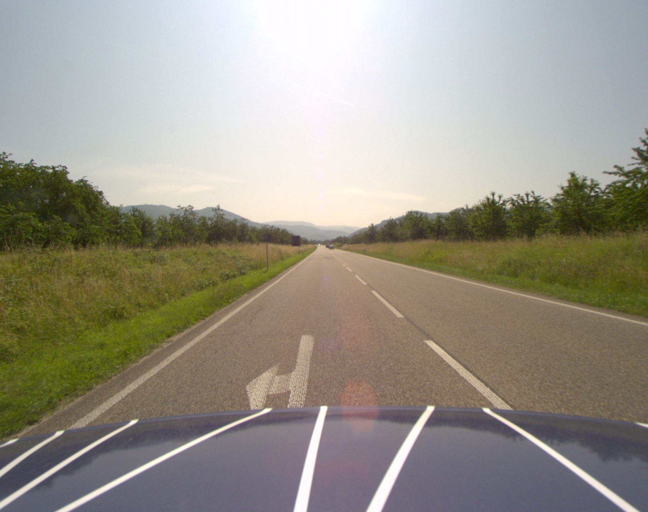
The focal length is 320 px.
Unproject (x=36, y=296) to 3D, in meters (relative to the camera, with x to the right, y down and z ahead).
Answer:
(-5.50, 0.78, 6.06)

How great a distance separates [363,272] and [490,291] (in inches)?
358

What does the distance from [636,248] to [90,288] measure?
16374 mm

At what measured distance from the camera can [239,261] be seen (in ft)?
65.7

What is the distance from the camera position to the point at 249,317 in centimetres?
791

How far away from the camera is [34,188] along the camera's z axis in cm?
3777

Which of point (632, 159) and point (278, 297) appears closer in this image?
point (278, 297)

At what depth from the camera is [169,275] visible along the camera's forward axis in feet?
36.6

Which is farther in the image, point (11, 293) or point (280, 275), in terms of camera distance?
point (280, 275)

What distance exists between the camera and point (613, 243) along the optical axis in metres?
11.6

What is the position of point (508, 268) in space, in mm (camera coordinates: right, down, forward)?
(8247, 556, 14124)

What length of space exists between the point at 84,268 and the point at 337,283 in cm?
908

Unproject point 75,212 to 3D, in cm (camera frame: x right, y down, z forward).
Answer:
(-3112, -548, 3937)

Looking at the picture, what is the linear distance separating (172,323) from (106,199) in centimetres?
6074

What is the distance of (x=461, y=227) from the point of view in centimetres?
5099

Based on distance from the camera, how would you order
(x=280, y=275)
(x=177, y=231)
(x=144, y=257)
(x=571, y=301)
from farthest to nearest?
(x=177, y=231) → (x=280, y=275) → (x=144, y=257) → (x=571, y=301)

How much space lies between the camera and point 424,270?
19.0m

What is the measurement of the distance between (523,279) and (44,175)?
51.6 m

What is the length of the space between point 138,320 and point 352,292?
667cm

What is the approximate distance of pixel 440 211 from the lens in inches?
2350

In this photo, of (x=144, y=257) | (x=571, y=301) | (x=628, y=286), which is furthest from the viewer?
(x=144, y=257)

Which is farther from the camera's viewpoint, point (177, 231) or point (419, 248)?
point (177, 231)

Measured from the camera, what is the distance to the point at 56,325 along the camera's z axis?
6067 millimetres
